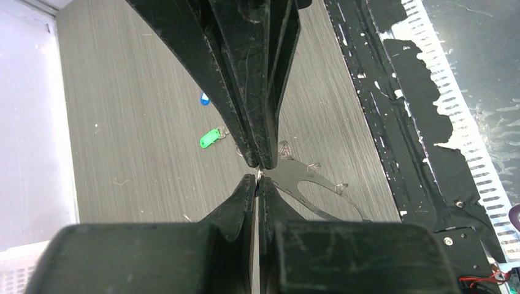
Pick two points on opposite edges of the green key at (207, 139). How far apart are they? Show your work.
Actual size ≈ 4.6 cm
Opposite edges: (200, 145), (218, 131)
Size in the image = √((218 - 200)² + (145 - 131)²) = 23 px
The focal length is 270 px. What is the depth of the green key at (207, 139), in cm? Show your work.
Distance = focal length × actual size / size in the image = 270 × 4.6 / 23 = 54.0 cm
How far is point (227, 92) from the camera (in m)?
0.104
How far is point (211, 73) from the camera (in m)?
0.098
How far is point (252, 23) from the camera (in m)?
0.084
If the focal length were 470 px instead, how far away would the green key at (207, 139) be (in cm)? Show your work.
Distance = focal length × actual size / size in the image = 470 × 4.6 / 23 = 94.0 cm
